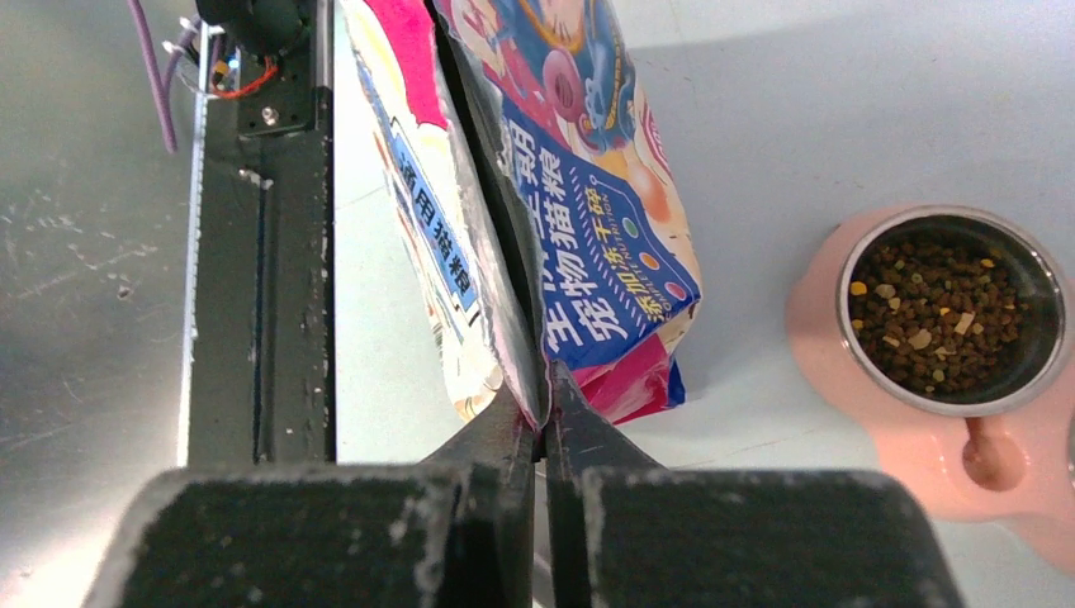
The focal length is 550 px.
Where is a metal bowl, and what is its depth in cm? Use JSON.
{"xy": [965, 227], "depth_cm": 34.9}
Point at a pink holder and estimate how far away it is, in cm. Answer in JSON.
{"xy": [983, 468], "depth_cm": 32.4}
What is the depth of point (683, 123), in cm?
43.7
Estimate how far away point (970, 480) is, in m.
0.316
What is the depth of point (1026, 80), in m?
0.407
